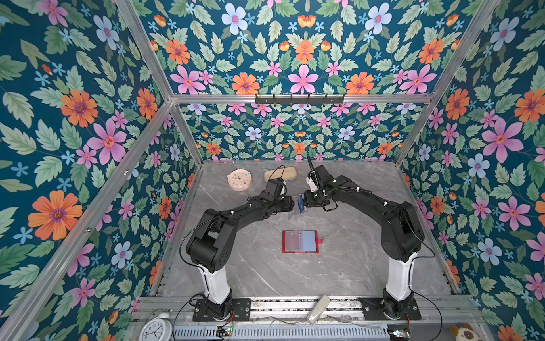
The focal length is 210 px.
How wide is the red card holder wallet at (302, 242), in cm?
10.1
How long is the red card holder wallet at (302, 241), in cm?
18.4
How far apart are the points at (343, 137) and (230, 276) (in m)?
0.878
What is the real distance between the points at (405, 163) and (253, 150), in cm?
88.6
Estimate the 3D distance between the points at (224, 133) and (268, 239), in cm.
60.9
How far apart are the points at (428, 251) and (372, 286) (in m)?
0.307
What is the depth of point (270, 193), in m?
0.765
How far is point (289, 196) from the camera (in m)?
0.866
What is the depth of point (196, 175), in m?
1.239
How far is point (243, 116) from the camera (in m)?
1.042
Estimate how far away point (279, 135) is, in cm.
113.3
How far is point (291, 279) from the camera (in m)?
0.829
